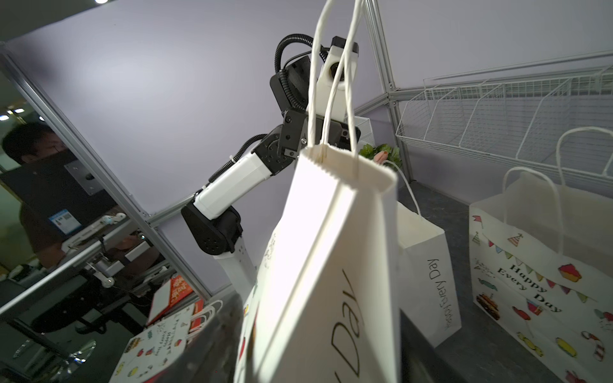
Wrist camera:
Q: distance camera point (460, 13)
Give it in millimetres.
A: 517 mm, roughly.
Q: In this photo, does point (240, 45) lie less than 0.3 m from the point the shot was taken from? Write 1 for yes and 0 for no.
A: 0
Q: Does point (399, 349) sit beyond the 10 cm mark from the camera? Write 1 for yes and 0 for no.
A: 0
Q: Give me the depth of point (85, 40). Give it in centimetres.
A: Point (85, 40) sits about 57.7 cm away.
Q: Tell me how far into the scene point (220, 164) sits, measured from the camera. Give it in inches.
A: 30.3 in or so.
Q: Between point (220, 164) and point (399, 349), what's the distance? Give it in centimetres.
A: Roughly 79.4 cm in a straight line.
